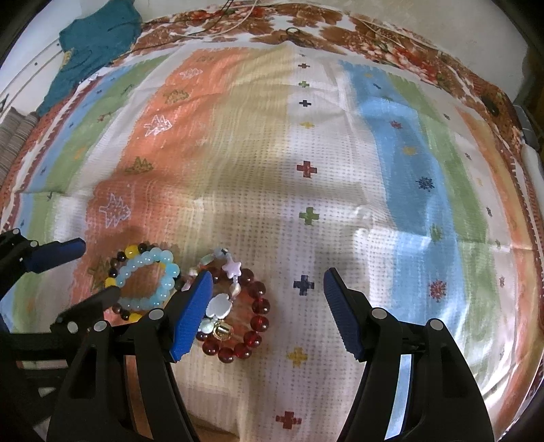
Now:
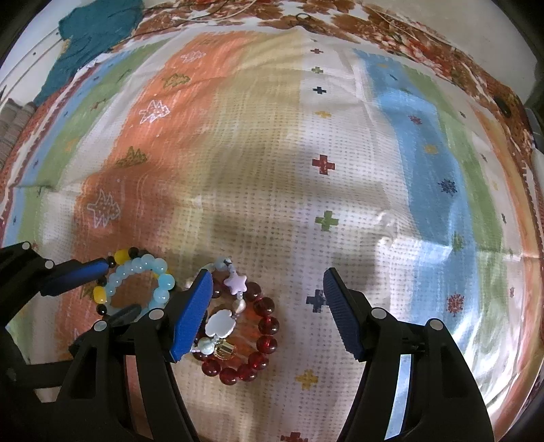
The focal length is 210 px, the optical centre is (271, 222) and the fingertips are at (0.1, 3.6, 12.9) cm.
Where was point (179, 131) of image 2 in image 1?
[182, 142]
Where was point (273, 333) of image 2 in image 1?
[265, 312]
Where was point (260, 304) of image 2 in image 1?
[253, 288]
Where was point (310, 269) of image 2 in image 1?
[296, 257]
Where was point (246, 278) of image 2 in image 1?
[240, 264]
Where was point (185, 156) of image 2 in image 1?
[188, 164]
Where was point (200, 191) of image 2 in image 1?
[201, 193]
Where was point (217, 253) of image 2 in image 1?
[216, 245]
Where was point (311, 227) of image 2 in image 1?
[296, 222]
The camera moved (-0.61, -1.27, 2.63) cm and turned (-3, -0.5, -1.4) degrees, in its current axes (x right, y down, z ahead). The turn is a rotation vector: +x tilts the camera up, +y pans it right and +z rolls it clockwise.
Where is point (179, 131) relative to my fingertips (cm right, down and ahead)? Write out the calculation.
In image 1: (182, 142)
Lens distortion: too large to triangulate
Estimated depth ≈ 18.5 cm
Right of the camera ≈ -9.4 cm
Down from the camera ≈ -9.4 cm
Offset = (right, down, depth) − fingertips = (-9.4, -9.4, 18.5) − (0.1, 3.6, 12.9) = (-9.5, -13.0, 5.6) cm
Is that point where the fingertips would close? no
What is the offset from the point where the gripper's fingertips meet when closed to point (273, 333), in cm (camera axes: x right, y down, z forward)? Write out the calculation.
In image 1: (265, 312)
Lens distortion: too large to triangulate
Estimated depth ≈ 12.2 cm
Right of the camera ≈ 0.2 cm
Down from the camera ≈ 7.1 cm
Offset = (right, down, depth) − fingertips = (0.2, 7.1, 12.2) − (0.1, 3.6, 12.9) = (0.1, 3.5, -0.7) cm
Is that point where the fingertips would close? no
